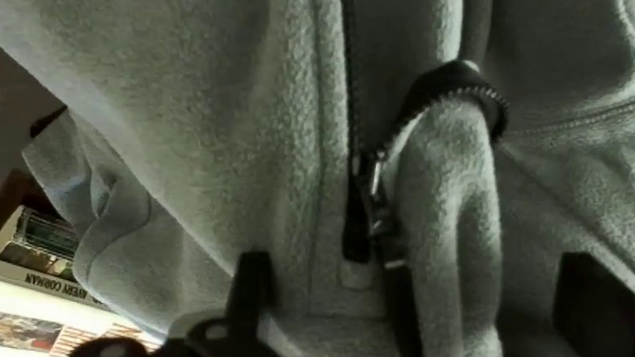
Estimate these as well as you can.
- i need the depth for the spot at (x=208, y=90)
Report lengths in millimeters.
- Estimated at 142 millimeters.
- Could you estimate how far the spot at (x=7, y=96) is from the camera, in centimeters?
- Close to 32.1 centimeters.
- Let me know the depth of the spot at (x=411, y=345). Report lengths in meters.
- That's 0.140 meters.
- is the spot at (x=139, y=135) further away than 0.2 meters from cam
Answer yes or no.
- No.
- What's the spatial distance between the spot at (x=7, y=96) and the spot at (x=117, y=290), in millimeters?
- About 132 millimeters apart.
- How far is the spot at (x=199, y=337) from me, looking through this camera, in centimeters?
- About 11.4 centimeters from the camera.
